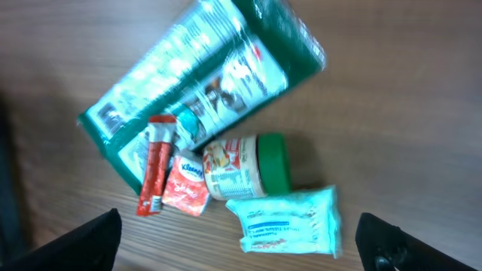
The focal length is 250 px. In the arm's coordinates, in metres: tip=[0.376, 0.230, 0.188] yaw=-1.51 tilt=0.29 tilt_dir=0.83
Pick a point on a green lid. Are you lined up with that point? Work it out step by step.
Green lid: at (273, 164)
Where the gripper would land: (271, 136)
Gap right in the picture ≈ 0.004 m
Gap up in the picture ≈ -0.023 m
Picture right, in the arm's axes = (cos(yaw), sin(yaw)) = (cos(-1.51), sin(-1.51)) = (0.061, -0.998)
Picture up, in the arm's axes = (-sin(yaw), cos(yaw)) = (0.998, 0.061)
Move = gap right × picture right + gap up × picture up = 0.004 × (0.061, -0.998) + (-0.023) × (0.998, 0.061) = (-0.023, -0.005) m
Goal = tip + move = (0.376, 0.230) + (-0.023, -0.005) = (0.353, 0.225) m
Distance to move = √((-0.023)² + (-0.005)²) = 0.024 m
Lined up (within 0.02 m)? 0.024 ≥ 0.02, so no
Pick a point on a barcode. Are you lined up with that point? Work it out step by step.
Barcode: at (113, 120)
Where the gripper would land: (271, 136)
Gap right in the picture ≈ -0.212 m
Gap up in the picture ≈ 0.002 m
Picture right, in the arm's axes = (cos(yaw), sin(yaw)) = (cos(-1.51), sin(-1.51)) = (0.061, -0.998)
Picture up, in the arm's axes = (-sin(yaw), cos(yaw)) = (0.998, 0.061)
Move = gap right × picture right + gap up × picture up = -0.212 × (0.061, -0.998) + 0.002 × (0.998, 0.061) = (-0.011, 0.212) m
Goal = tip + move = (0.376, 0.230) + (-0.011, 0.212) = (0.365, 0.442) m
Distance to move = √((-0.011)² + 0.212²) = 0.212 m
Lined up (within 0.02 m)? 0.212 ≥ 0.02, so no
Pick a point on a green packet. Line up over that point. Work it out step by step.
Green packet: at (238, 51)
Where the gripper would land: (271, 136)
Gap right in the picture ≈ -0.043 m
Gap up in the picture ≈ 0.086 m
Picture right, in the arm's axes = (cos(yaw), sin(yaw)) = (cos(-1.51), sin(-1.51)) = (0.061, -0.998)
Picture up, in the arm's axes = (-sin(yaw), cos(yaw)) = (0.998, 0.061)
Move = gap right × picture right + gap up × picture up = -0.043 × (0.061, -0.998) + 0.086 × (0.998, 0.061) = (0.083, 0.048) m
Goal = tip + move = (0.376, 0.230) + (0.083, 0.048) = (0.459, 0.278) m
Distance to move = √(0.083² + 0.048²) = 0.096 m
Lined up already (within 0.02 m)? 0.096 ≥ 0.02, so no
